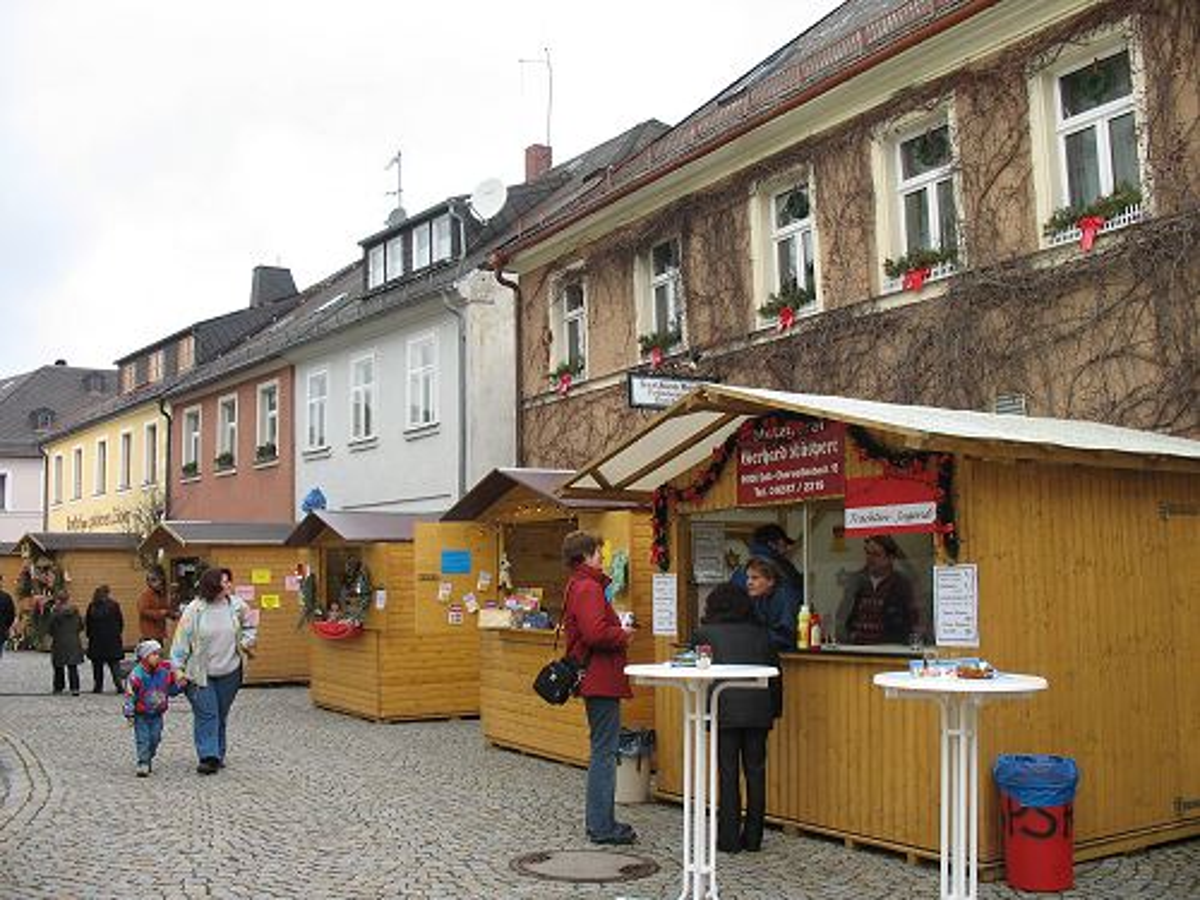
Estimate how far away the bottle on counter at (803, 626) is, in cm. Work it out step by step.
Opposite edges: (804, 603), (803, 649)
Real span ≈ 30.1 cm
Span in the image = √((804 - 803)² + (649 - 603)²) = 46 px
Focal length ≈ 1410 px
Depth = focal length · real span / span in the image = 1410 · 30.1 / 46 = 922.6 cm
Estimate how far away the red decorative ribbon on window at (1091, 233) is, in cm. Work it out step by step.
Opposite edges: (1099, 215), (1082, 251)
Real span ≈ 31.2 cm
Span in the image = √((1099 - 1082)² + (251 - 215)²) = 40 px
Depth = focal length · real span / span in the image = 1410 · 31.2 / 40 = 1099.8 cm
